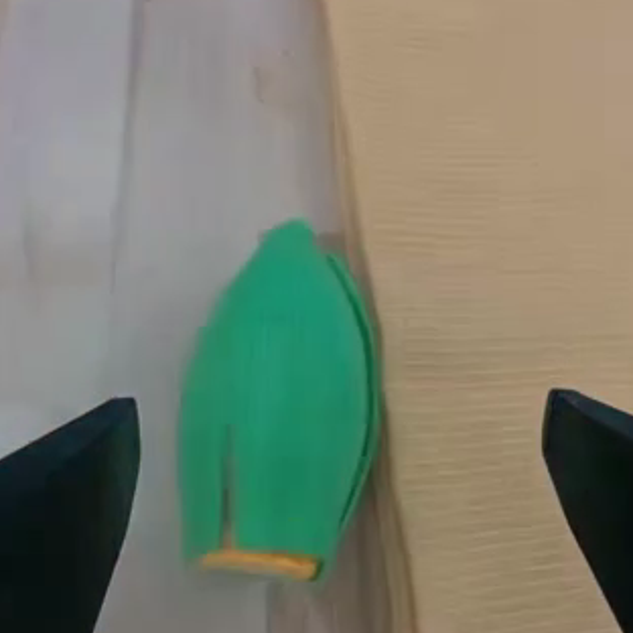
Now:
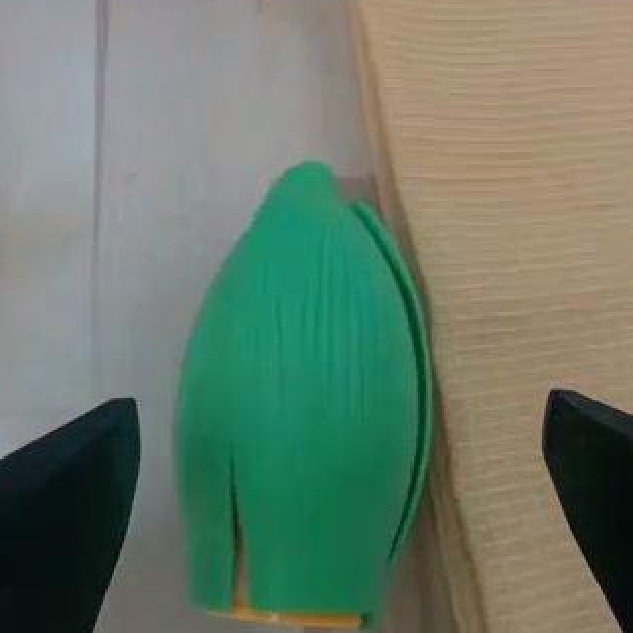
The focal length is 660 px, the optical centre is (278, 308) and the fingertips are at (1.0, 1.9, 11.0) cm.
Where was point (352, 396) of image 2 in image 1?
[320, 397]
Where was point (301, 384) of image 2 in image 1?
[282, 387]
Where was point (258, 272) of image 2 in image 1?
[253, 301]
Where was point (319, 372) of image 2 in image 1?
[296, 382]
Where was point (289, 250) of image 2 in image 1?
[277, 286]
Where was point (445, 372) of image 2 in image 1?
[392, 391]
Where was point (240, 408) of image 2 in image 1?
[235, 401]
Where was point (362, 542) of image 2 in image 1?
[321, 506]
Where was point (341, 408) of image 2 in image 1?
[312, 406]
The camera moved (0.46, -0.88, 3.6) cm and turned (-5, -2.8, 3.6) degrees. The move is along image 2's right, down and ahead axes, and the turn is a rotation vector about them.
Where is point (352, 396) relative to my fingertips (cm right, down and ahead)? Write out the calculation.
In image 1: (320, 397)
Lens distortion: small
With the camera's turn undone = (320, 397) rotated by (5, 2.8, -3.6) degrees = (356, 335)
Shift in y = 335 - 396 = -61 px
Pixels from centre = 335 - 308 = 27 px
Depth = (focal length · move down - pixels from centre · move ahead) / shift = (660 · (-0.88) - 27 · 3.6) / (-61) = (-580.8 - 97.2) / (-61) = -678 / (-61) = 11.1 cm
Right of the camera = (x - centre x) · depth / focal length = (352 - 278) · 11.1 / 660 = 1.2 cm
Down from the camera = (y - centre y) · depth / focal length = (396 - 308) · 11.1 / 660 = 1.5 cm
Offset = (right, down, depth) - fingertips = (1.2, 1.5, 11.1) - (1.0, 1.9, 11.0) = (0.2, -0.4, 0.1) cm
Between the fingers? yes
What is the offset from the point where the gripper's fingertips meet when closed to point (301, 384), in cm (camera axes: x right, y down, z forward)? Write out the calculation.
In image 1: (282, 387)
Lens distortion: small
With the camera's turn undone = (282, 387) rotated by (5, 2.8, -3.6) degrees = (317, 328)
Shift in y = 328 - 384 = -56 px
Pixels from centre = 328 - 308 = 20 px
Depth = (focal length · move down - pixels from centre · move ahead) / shift = (660 · (-0.88) - 20 · 3.6) / (-56) = (-580.8 - 72) / (-56) = -652.8 / (-56) = 11.7 cm
Right of the camera = (x - centre x) · depth / focal length = (301 - 278) · 11.7 / 660 = 0.4 cm
Down from the camera = (y - centre y) · depth / focal length = (384 - 308) · 11.7 / 660 = 1.3 cm
Offset = (right, down, depth) - fingertips = (0.4, 1.3, 11.7) - (1.0, 1.9, 11.0) = (-0.6, -0.6, 0.7) cm
Between the fingers? maybe
